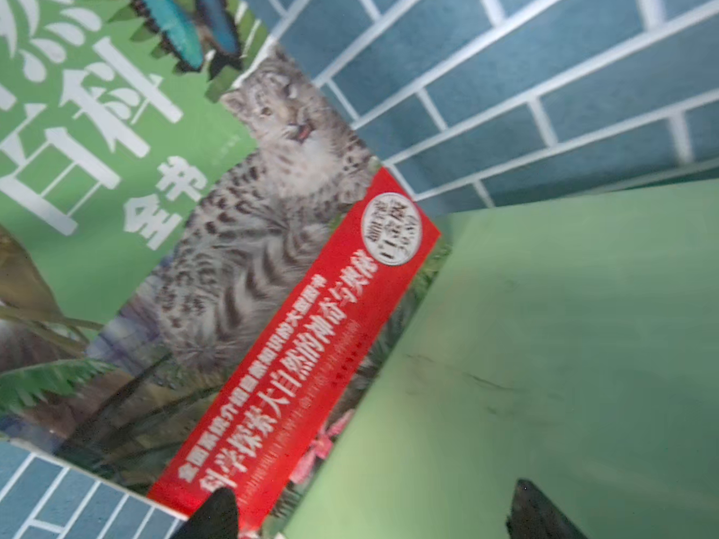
am i right that the point at (x=53, y=13) is further from camera than the point at (x=348, y=96)
a) No b) Yes
a) No
For this photo, is the point at (x=699, y=207) or the point at (x=425, y=304) closer to the camera?
a) the point at (x=425, y=304) b) the point at (x=699, y=207)
b) the point at (x=699, y=207)
Find the real distance, not the image one, between the point at (x=53, y=13) and the point at (x=699, y=207).
a) 15.7 centimeters b) 23.9 centimeters
b) 23.9 centimeters
